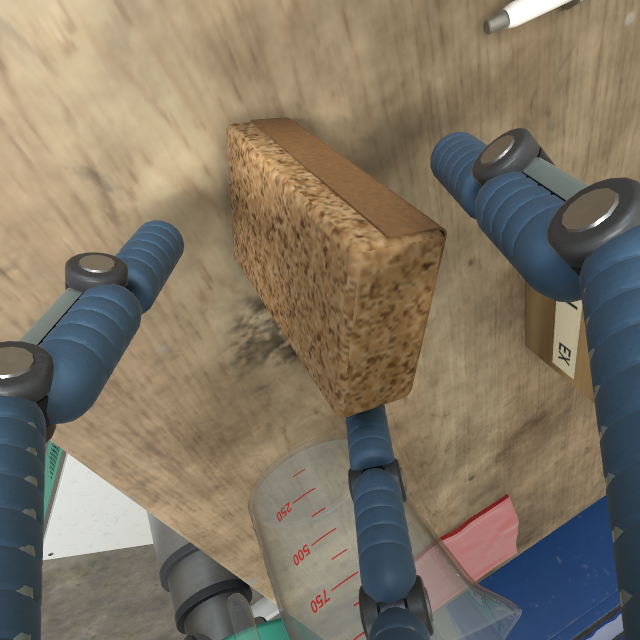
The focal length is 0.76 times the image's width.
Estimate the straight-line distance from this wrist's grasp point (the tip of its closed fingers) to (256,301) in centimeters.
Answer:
9.3

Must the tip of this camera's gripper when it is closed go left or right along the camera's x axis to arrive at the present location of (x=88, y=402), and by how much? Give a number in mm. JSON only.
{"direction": "left", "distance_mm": 49}

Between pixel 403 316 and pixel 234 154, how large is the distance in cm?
10.0

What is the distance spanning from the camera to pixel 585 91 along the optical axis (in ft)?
0.886

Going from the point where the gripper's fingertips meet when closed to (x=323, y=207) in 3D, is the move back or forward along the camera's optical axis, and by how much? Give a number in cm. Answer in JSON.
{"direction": "back", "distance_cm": 3.0}

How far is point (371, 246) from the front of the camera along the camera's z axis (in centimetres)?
12.2

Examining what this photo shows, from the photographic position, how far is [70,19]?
158 mm

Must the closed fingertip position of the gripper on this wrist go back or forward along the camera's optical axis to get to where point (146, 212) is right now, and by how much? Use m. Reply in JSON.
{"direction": "forward", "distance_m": 0.037}

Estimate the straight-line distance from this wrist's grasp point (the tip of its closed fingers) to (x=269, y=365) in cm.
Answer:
12.8

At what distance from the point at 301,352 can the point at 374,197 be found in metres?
0.060

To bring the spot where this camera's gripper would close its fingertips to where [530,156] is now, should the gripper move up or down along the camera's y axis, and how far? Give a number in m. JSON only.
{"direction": "up", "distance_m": 0.025}

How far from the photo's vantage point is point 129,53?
0.557 ft

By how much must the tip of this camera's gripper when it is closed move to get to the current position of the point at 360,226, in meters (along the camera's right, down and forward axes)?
(0.008, -0.013, -0.038)

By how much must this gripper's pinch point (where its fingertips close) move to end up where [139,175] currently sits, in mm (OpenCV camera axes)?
(-73, -46, 27)

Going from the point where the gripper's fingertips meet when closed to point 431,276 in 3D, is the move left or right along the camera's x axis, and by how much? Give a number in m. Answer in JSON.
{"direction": "right", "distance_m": 0.028}

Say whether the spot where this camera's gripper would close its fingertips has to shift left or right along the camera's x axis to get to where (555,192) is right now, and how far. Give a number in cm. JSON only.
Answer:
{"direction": "right", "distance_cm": 4.2}

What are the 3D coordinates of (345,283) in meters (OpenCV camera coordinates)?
(0.007, -0.009, 0.128)

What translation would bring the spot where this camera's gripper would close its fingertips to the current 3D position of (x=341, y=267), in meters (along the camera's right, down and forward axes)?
(0.003, -0.003, -0.039)

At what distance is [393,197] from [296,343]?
0.062m

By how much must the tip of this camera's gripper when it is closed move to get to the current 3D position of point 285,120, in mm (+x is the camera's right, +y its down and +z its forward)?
(-16, -70, 33)
